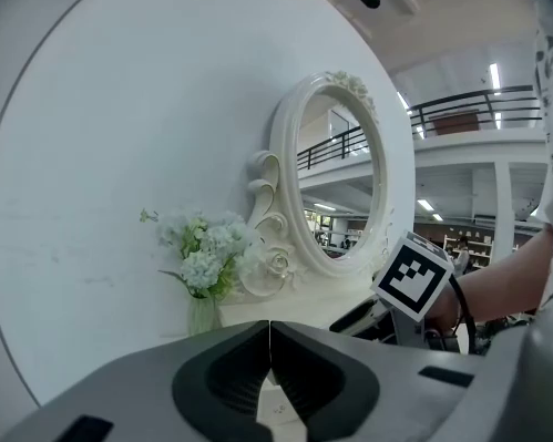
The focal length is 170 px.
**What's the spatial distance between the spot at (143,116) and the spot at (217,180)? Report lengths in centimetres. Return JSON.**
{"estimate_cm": 21}

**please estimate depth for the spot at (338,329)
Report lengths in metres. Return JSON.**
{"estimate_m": 0.21}

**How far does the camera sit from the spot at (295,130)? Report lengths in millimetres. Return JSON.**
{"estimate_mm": 368}

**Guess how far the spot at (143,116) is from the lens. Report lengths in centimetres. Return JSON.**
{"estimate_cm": 26}

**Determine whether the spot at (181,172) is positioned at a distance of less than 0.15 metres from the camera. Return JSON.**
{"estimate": false}

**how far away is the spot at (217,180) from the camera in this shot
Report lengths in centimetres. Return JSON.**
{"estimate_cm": 34}

